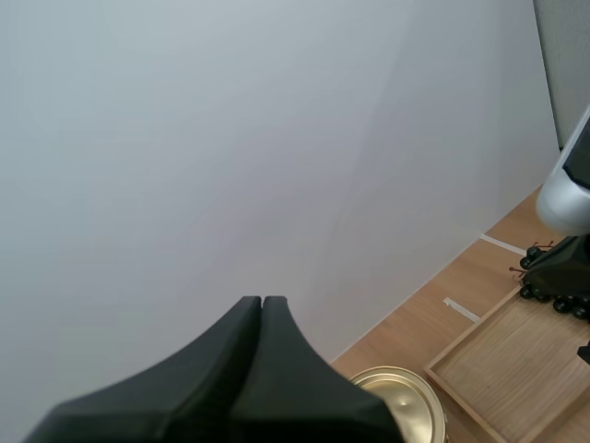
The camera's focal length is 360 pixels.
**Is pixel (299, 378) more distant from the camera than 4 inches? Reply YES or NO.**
NO

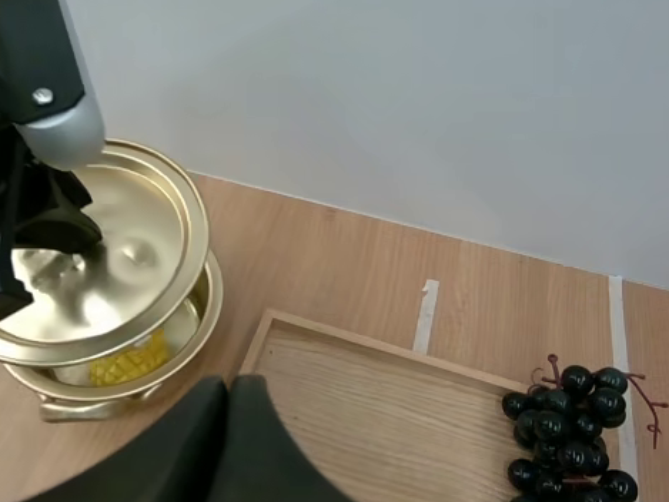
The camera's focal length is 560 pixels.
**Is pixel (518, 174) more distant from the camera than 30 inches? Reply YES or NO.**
NO

